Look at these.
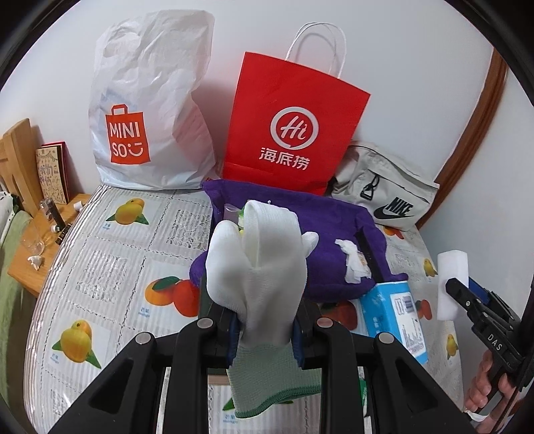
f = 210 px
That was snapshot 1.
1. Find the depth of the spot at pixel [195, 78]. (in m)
around 0.216 m
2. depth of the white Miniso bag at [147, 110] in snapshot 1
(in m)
around 0.213 m
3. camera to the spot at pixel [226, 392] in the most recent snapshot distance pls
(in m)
around 0.187 m
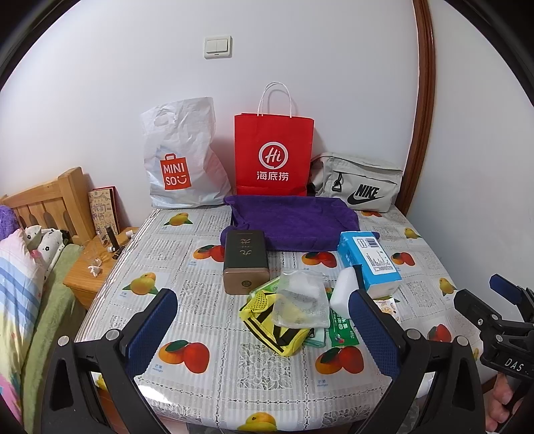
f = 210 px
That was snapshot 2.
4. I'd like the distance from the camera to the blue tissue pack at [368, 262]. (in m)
around 0.371 m
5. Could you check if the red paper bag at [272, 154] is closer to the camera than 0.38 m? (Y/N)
N
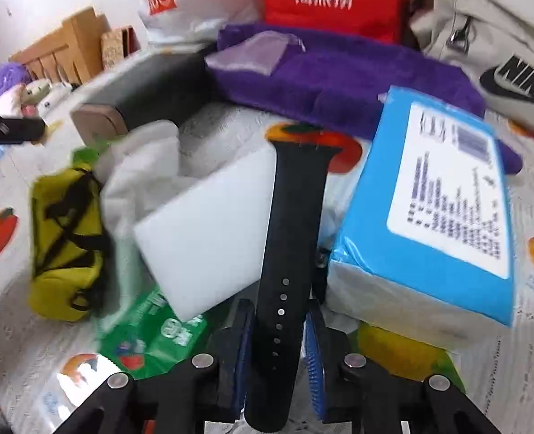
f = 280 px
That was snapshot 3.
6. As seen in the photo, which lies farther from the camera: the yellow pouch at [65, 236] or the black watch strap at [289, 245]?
the yellow pouch
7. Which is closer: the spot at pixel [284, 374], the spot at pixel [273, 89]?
the spot at pixel [284, 374]
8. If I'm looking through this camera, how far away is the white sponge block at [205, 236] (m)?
around 0.111 m
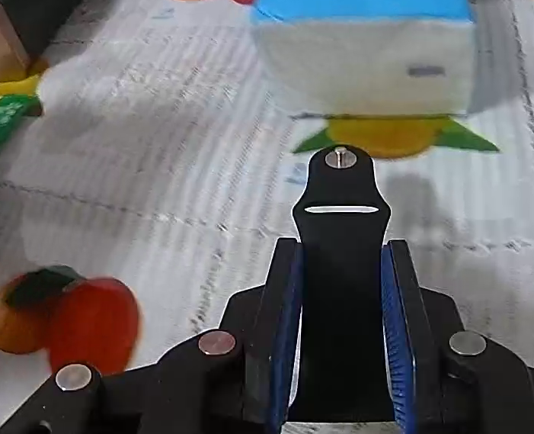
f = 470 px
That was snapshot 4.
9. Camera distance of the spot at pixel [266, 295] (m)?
around 0.096 m
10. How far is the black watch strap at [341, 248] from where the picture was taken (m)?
around 0.123 m
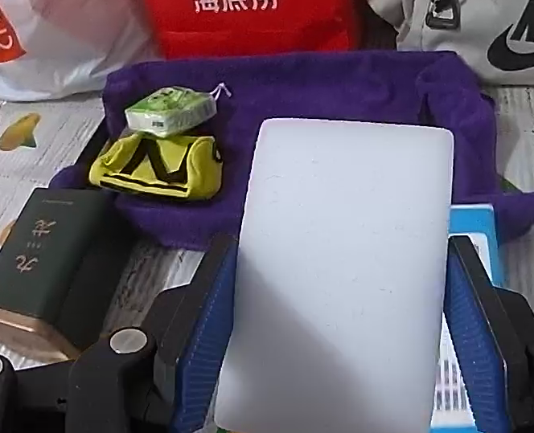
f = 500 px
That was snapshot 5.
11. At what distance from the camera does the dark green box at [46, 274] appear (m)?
around 0.312 m
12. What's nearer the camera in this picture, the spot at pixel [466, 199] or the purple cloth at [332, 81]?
the spot at pixel [466, 199]
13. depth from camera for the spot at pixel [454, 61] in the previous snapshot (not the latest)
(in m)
around 0.169 m
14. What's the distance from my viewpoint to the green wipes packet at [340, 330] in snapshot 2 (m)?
around 0.303 m
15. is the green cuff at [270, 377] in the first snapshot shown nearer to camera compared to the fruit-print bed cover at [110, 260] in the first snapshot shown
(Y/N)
Y
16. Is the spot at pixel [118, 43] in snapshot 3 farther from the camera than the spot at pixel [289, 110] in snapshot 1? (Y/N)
Y
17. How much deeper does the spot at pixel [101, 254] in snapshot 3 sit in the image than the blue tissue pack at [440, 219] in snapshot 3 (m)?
around 0.036 m
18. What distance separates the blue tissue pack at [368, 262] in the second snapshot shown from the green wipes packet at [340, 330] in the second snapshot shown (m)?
around 0.150 m
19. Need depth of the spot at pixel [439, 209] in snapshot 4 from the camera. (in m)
around 0.171 m
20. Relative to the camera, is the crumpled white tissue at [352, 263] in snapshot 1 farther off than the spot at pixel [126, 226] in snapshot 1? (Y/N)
Y
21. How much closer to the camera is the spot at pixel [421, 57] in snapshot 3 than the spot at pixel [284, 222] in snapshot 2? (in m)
0.273 m
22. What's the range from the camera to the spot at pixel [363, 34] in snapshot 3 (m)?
around 0.336 m
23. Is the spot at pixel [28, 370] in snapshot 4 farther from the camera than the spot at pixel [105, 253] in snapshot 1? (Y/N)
N
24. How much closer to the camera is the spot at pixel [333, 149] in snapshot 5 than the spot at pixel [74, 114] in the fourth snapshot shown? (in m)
0.128 m
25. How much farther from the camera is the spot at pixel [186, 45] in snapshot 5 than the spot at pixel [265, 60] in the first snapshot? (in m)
0.291 m
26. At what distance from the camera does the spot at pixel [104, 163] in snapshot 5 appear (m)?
around 0.408 m
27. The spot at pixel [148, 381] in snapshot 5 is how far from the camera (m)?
around 0.079 m
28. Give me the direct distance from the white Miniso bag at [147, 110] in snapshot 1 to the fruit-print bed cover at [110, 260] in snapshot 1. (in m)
around 0.226 m
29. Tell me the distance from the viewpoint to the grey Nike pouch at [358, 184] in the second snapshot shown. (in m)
around 0.605 m
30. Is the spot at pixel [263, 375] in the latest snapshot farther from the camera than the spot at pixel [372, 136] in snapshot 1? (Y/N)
N
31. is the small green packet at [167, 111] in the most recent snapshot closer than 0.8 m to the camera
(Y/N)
Y
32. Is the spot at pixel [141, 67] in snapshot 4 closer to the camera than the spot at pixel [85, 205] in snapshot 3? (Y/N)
N
